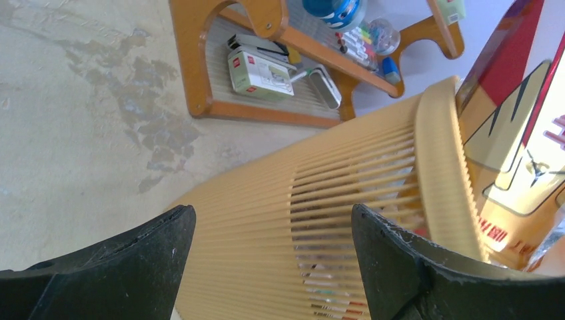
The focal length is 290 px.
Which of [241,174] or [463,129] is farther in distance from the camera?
[241,174]

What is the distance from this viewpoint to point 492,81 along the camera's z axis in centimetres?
13.2

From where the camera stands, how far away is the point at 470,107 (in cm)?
13.7

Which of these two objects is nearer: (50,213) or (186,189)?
(50,213)

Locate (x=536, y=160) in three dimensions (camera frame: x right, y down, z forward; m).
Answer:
(0.104, -0.001, 0.118)

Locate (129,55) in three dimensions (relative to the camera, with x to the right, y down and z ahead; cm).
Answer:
(-18.4, -12.6, 33.4)

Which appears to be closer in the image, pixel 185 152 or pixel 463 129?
pixel 463 129

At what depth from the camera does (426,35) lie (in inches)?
24.88

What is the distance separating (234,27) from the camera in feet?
1.495

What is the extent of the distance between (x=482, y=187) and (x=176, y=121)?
0.337 meters

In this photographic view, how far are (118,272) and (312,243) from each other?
117mm

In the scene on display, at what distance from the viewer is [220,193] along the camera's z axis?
0.263m

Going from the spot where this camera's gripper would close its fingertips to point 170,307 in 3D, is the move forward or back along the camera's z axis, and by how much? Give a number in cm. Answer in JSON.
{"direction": "back", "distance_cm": 3.2}

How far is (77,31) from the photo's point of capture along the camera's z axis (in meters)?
0.295

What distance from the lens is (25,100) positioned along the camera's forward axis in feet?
0.815

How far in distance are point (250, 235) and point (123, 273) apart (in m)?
0.133

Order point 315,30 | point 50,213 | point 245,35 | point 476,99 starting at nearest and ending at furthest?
point 476,99 < point 50,213 < point 315,30 < point 245,35

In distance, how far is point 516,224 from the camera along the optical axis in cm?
12.1

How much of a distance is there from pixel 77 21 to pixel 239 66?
7.66 inches

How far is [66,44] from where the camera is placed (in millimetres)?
283

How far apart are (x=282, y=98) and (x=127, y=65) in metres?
0.244

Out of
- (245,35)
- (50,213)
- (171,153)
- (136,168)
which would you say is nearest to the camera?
(50,213)

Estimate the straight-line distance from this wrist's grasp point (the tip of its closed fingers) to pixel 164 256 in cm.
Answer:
5.7

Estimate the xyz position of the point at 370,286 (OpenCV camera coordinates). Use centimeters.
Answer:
(3.4, 5.0, 11.7)

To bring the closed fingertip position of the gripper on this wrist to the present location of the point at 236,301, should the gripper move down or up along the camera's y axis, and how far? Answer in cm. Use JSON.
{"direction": "down", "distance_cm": 9.0}

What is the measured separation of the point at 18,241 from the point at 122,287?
0.726 feet

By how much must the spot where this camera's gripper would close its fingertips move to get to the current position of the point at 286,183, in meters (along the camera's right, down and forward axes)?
(0.007, -0.009, 0.055)
